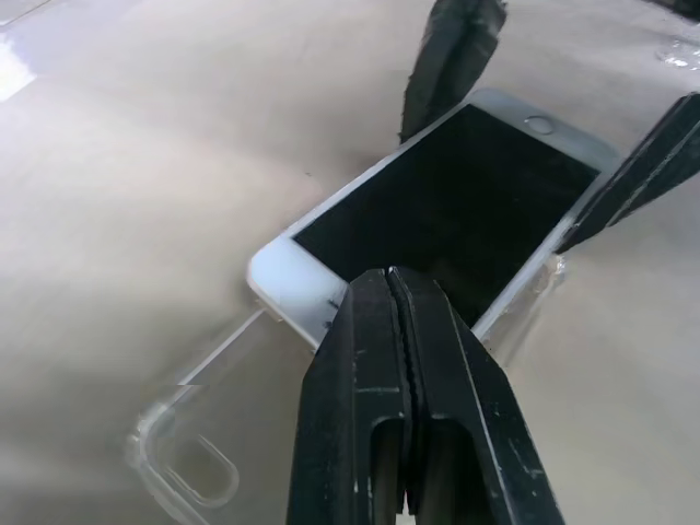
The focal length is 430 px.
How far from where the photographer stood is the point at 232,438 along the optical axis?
0.328ft

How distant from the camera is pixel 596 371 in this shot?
0.381ft

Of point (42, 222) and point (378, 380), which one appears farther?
point (42, 222)

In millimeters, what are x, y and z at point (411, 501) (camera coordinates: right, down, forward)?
(9, 35, 64)

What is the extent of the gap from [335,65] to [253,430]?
15.3cm

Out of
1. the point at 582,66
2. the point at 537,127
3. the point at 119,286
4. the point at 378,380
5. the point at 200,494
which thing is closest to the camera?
the point at 378,380

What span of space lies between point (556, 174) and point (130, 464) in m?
0.142

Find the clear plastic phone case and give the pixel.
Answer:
(196,458)

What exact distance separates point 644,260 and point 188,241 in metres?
0.145

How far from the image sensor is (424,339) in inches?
2.58

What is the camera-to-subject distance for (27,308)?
115mm

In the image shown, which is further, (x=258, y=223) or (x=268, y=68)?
(x=268, y=68)

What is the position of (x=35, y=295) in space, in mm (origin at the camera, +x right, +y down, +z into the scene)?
(-86, 9, 117)

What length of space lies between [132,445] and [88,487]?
0.011 metres

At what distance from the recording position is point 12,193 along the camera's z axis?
136mm

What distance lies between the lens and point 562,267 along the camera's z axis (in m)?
0.135

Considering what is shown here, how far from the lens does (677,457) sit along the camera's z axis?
0.105 m

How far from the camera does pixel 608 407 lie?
11.1 centimetres
